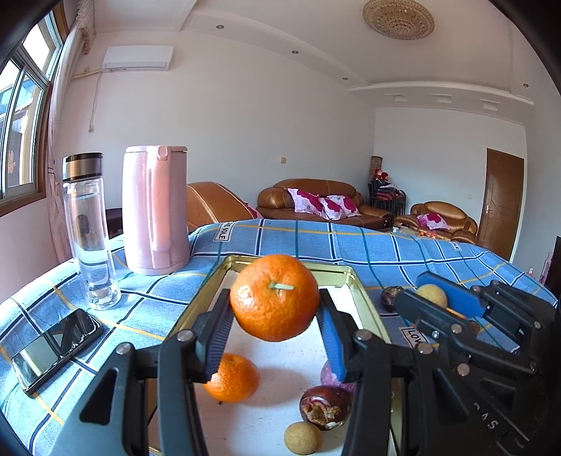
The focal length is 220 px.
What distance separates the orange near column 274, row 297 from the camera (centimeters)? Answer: 9.2 cm
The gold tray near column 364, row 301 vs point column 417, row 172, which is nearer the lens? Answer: the gold tray near column 364, row 301
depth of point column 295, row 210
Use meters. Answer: 2.512 m
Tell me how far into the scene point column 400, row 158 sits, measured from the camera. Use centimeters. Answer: 366.3 cm
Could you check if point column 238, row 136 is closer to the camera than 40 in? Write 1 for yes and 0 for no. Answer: 0
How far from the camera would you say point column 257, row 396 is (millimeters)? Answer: 149 mm
